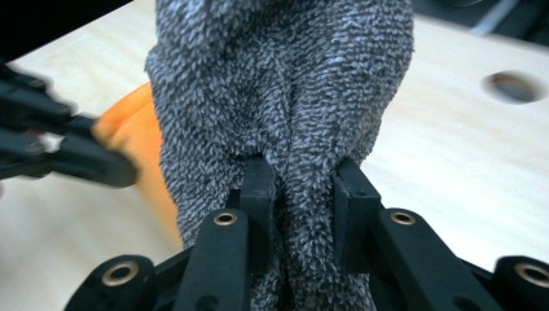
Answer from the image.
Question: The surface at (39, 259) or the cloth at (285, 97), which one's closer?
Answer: the cloth at (285, 97)

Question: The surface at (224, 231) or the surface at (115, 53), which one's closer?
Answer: the surface at (224, 231)

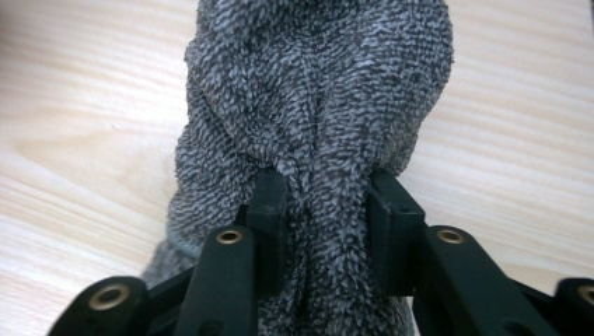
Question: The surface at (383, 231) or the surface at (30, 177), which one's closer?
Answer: the surface at (383, 231)

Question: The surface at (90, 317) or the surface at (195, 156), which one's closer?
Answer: the surface at (90, 317)

